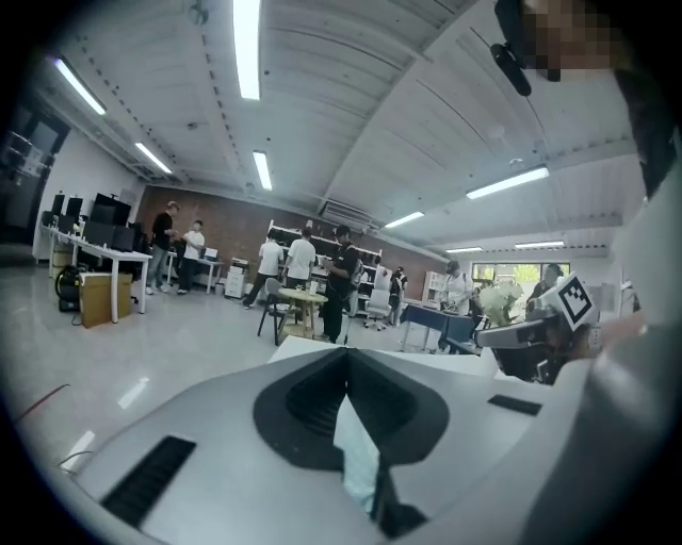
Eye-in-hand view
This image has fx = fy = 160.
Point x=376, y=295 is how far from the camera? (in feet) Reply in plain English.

The depth at point x=376, y=295 is 12.6 feet.

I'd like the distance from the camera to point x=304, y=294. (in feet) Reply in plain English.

Measured from the camera, point x=304, y=294 is 6.1 feet away.

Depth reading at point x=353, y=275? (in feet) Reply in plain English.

Point x=353, y=275 is at a depth of 6.5 feet.

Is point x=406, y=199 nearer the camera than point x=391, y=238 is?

yes

